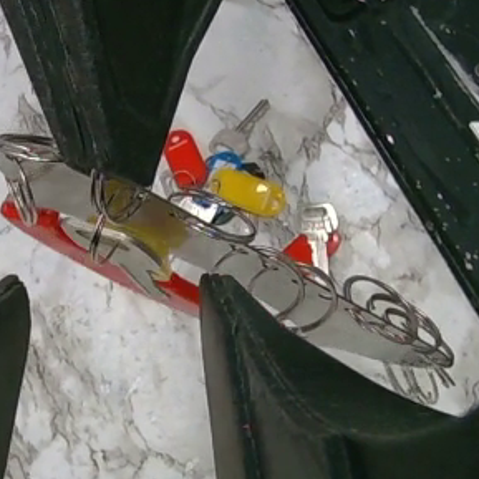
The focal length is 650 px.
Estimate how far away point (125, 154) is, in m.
0.122
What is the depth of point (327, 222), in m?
0.398
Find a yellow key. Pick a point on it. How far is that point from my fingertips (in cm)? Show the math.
Where the fingertips would meet: pixel (113, 290), depth ≈ 14.9 cm
Yellow key: pixel (259, 196), depth ≈ 40.9 cm
Ahead = object depth - fingertip depth = 40.9 - 14.9 = 26.0 cm
Right of the fingertips ≈ 7.9 cm
Down from the fingertips ≈ -2.7 cm
Total distance = √(ahead² + right² + down²) = √(26.0² + 7.9² + (-2.7)²) = 27.3 cm
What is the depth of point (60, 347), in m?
0.409
